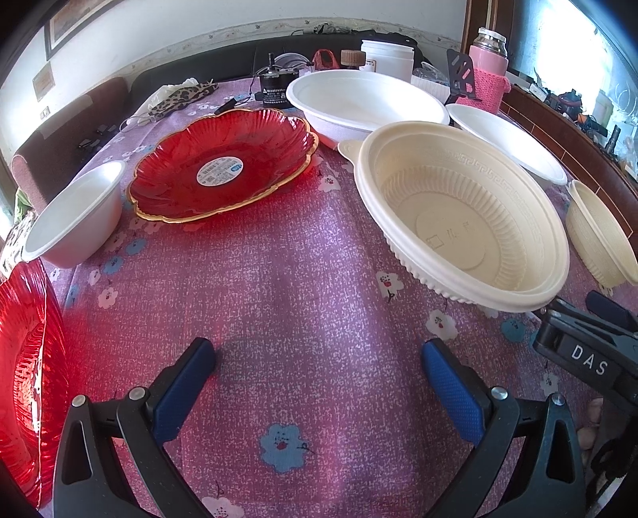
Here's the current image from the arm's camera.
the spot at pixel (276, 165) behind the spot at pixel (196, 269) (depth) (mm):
51
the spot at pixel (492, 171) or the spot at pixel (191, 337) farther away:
spot at pixel (492, 171)
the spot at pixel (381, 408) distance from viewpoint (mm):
94
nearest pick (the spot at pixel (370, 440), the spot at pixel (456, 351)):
spot at pixel (370, 440)
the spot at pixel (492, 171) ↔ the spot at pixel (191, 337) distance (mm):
229
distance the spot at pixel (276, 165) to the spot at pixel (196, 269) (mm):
108
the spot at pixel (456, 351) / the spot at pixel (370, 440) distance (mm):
63
